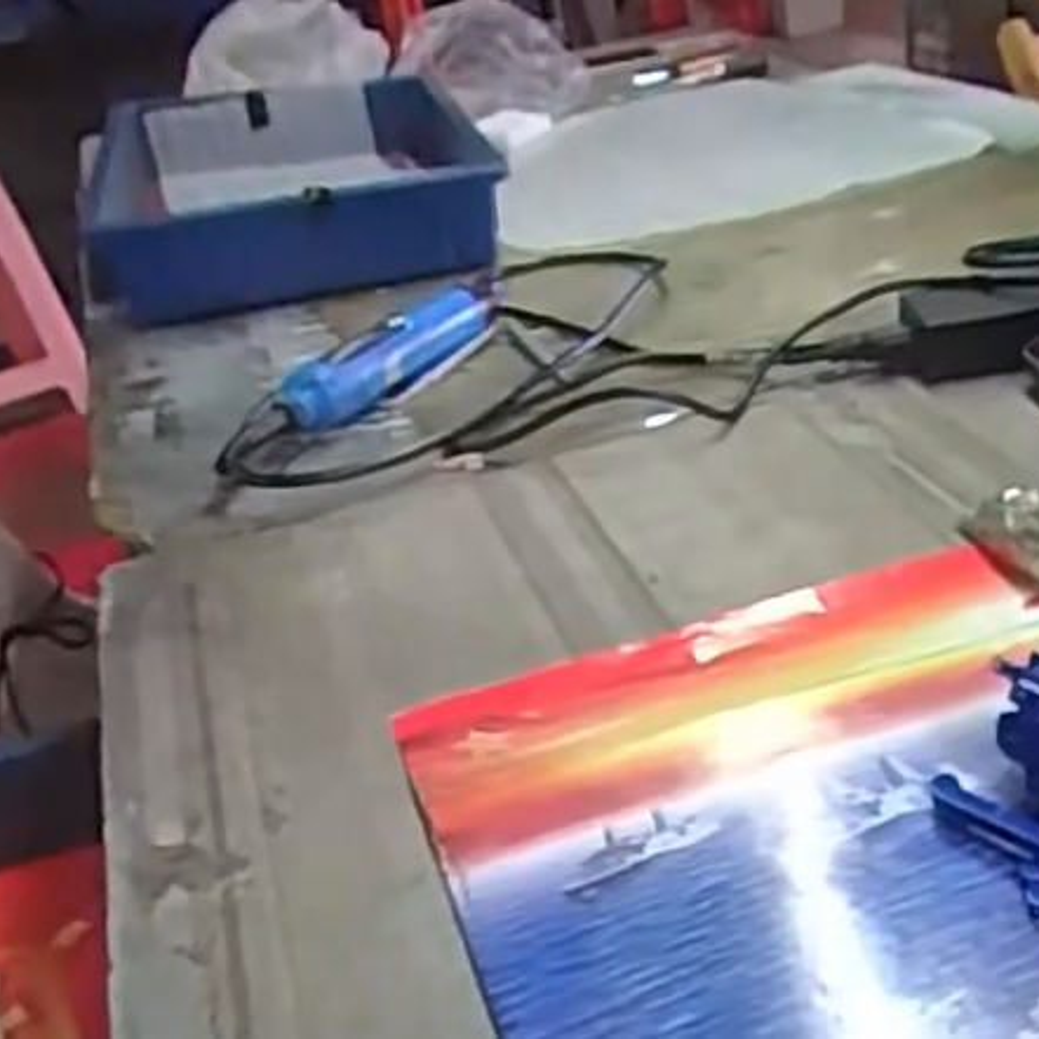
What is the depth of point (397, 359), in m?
0.803
